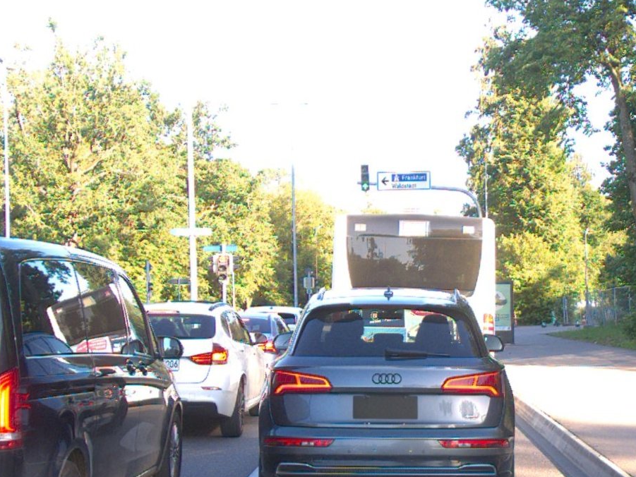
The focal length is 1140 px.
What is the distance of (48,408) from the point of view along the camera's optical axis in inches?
233

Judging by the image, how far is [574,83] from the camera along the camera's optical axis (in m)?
39.7

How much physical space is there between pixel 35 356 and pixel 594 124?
130 feet

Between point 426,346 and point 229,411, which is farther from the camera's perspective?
point 229,411

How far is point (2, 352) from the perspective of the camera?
18.4 feet

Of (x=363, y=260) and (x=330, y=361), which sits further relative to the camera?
(x=363, y=260)

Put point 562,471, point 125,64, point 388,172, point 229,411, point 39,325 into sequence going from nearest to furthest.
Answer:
point 39,325 < point 562,471 < point 229,411 < point 388,172 < point 125,64

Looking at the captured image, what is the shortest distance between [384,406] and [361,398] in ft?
0.55

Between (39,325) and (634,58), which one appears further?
(634,58)

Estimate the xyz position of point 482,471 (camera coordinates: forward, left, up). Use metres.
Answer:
(7.47, -1.09, -1.48)

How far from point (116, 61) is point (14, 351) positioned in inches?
2454

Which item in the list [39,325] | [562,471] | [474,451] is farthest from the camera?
[562,471]

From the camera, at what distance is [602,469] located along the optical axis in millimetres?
10028

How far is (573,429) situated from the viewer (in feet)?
40.9

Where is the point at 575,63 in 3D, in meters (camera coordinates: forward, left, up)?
(37.15, -8.46, 5.50)

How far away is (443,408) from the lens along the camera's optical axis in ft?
24.9

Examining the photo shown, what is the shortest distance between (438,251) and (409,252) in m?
0.45

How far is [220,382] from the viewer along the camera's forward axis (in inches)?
512

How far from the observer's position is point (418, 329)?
768 cm

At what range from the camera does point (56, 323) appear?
622 cm

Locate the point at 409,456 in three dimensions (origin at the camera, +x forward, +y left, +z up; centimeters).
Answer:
(750, -60, -138)

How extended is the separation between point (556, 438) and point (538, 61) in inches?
1094

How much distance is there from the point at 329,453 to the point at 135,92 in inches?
2370
